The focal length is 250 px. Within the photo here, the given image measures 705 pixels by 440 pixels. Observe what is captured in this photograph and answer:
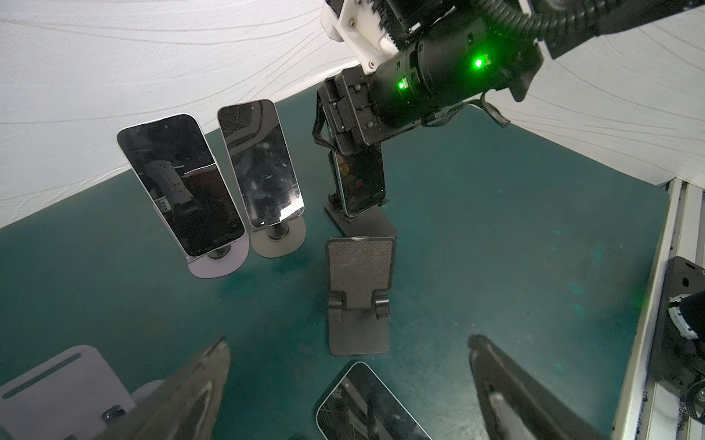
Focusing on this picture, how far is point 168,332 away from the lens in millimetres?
294

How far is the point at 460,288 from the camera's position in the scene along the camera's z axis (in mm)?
332

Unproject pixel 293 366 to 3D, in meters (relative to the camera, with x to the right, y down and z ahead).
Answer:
(-0.061, 0.164, 0.277)

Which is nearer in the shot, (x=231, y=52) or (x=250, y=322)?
(x=250, y=322)

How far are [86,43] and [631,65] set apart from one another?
2.842ft

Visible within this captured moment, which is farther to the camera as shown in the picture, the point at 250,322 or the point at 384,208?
the point at 384,208

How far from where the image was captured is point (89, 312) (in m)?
0.306

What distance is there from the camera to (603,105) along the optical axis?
47.8 centimetres

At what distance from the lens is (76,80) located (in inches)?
14.09

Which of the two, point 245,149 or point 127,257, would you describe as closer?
point 245,149

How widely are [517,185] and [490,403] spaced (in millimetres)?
457

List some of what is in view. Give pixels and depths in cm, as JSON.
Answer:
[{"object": "black folding phone stand", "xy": [368, 226], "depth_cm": 38.2}, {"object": "empty black stand", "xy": [360, 290], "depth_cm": 26.3}]

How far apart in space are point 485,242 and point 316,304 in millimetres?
266

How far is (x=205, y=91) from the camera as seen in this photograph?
489 mm

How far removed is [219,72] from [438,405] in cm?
61.4

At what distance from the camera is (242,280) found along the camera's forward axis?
1.096 ft

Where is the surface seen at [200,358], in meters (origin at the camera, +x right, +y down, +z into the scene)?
(-0.046, 0.043, 0.077)

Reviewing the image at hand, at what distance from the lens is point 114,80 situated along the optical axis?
0.386 metres
